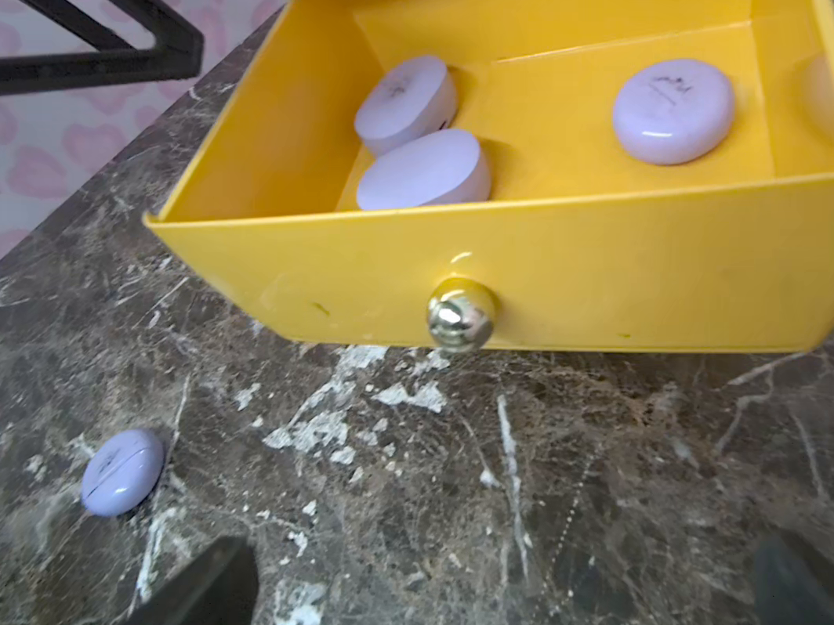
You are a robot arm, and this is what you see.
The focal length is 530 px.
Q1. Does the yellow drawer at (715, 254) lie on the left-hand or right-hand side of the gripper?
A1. Right

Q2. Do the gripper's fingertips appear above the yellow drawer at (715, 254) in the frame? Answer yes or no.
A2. No

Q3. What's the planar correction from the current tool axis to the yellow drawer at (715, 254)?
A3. 55 millimeters right / 30 millimeters up

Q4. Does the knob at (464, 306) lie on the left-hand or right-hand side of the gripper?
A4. Left

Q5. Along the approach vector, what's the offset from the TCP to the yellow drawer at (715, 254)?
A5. 60 millimeters

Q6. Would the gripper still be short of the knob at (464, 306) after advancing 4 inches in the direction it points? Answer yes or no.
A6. No

